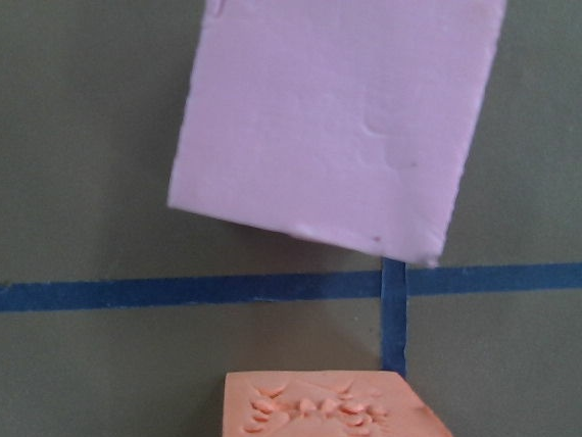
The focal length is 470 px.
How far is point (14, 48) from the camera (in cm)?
14.7
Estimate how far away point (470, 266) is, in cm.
17.0
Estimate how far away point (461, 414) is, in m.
0.177
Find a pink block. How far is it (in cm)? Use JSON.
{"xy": [334, 122], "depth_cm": 10.1}
